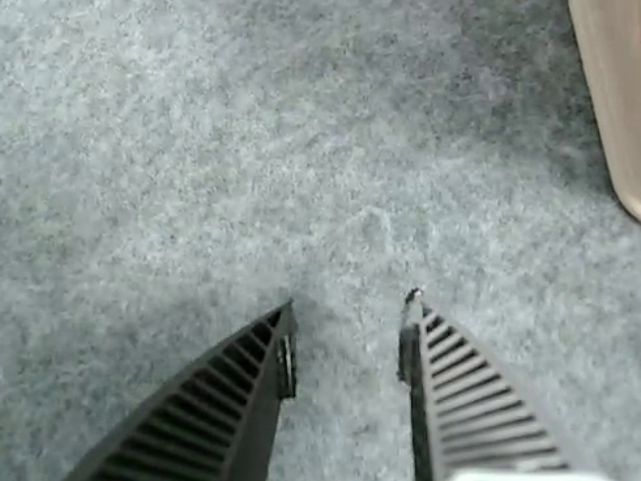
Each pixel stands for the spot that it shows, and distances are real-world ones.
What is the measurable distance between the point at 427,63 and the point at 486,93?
0.021m

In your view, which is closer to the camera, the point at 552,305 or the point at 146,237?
the point at 552,305

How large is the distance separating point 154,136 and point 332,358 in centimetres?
9.4

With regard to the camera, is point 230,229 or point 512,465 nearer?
point 512,465

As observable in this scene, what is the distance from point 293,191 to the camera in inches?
7.06

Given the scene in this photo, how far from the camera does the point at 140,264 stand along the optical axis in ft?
0.602

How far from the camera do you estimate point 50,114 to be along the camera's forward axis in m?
0.206

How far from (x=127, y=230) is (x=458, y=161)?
0.105m

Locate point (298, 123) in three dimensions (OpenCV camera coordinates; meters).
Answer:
(-0.007, -0.037, 0.185)

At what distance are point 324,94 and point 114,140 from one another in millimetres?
72

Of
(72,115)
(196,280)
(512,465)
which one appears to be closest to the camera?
(512,465)

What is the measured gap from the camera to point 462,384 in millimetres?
100

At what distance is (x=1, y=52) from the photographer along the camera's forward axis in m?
0.218

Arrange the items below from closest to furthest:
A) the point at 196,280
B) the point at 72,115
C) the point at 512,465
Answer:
1. the point at 512,465
2. the point at 196,280
3. the point at 72,115

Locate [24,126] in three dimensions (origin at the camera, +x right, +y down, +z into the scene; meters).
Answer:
(-0.103, -0.040, 0.207)

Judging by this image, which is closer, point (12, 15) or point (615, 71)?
point (615, 71)

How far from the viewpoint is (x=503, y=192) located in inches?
6.54

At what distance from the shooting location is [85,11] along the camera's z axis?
0.704 feet

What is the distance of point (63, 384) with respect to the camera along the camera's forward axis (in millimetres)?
178

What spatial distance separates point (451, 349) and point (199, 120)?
12.0cm

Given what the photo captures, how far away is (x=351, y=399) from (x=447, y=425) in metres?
0.071

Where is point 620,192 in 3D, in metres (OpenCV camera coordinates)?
(0.080, -0.013, 0.157)

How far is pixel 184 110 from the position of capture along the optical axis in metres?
0.195
